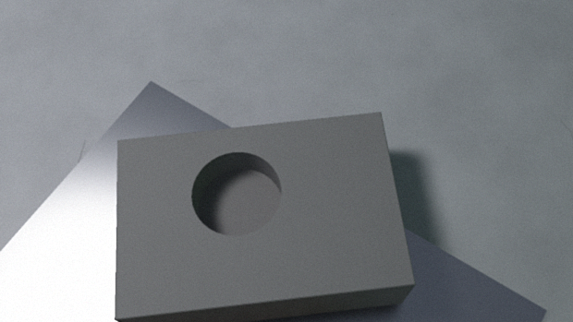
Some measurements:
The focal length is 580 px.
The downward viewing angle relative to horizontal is 65°.
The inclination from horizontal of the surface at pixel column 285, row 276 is 0°.
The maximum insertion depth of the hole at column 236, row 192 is 0.025 meters.
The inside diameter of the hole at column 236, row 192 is 0.052 meters.
